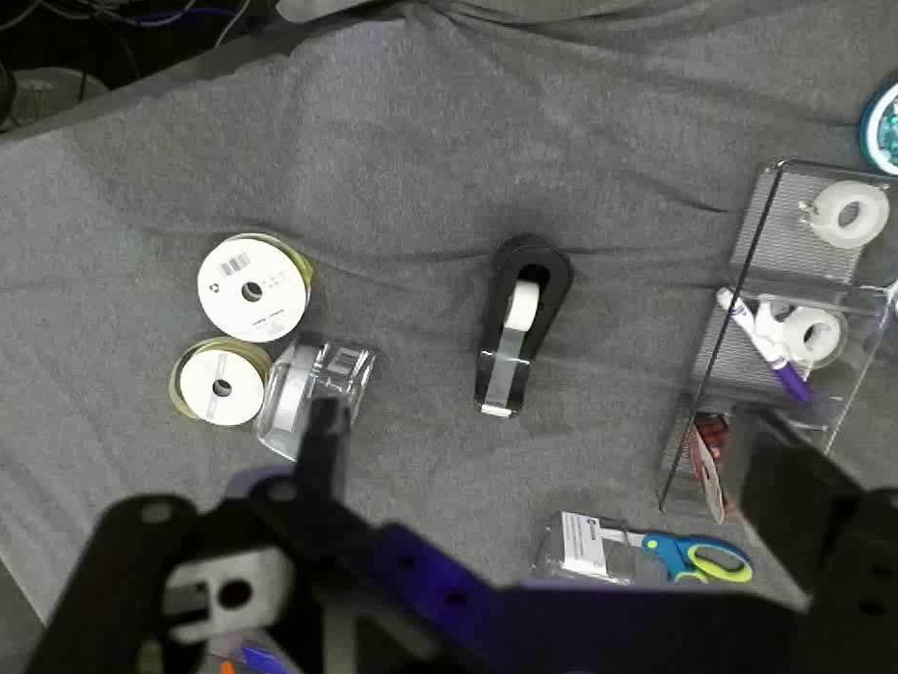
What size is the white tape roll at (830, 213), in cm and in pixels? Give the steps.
Actual span ≈ 6.3 cm
Edges: (832, 184), (866, 243)
Span in pixels = √((866 - 832)² + (243 - 184)²) = 68 px
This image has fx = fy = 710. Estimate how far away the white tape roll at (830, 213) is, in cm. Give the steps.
Depth = focal length × actual span / span in pixels = 710 × 6.3 / 68 = 65.8 cm
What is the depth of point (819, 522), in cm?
12.6
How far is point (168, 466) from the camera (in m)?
0.767
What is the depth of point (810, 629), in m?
0.077
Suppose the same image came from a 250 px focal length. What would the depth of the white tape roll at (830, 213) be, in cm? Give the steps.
Depth = focal length × actual span / span in pixels = 250 × 6.3 / 68 = 23.2 cm
